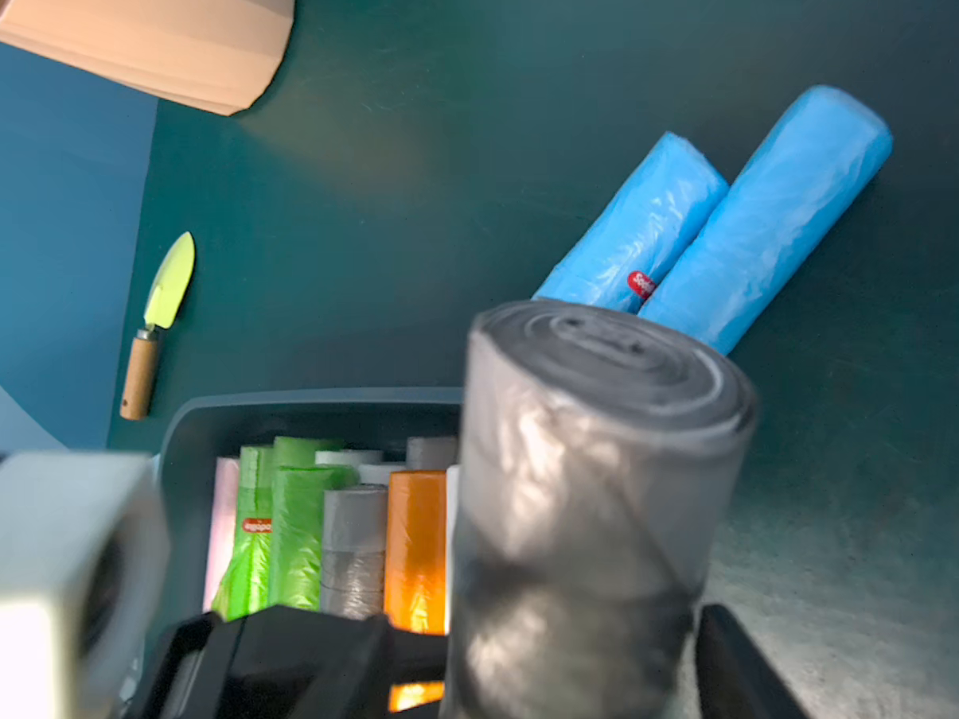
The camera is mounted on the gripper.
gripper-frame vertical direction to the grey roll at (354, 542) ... down
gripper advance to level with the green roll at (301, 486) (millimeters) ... 175
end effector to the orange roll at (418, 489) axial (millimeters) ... 143
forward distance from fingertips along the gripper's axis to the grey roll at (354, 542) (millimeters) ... 143
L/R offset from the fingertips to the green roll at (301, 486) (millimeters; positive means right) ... -129
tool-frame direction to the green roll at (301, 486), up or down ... down
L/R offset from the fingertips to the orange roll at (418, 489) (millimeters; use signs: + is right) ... -55
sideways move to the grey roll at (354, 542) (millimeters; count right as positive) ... -91
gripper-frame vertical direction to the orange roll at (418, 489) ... down
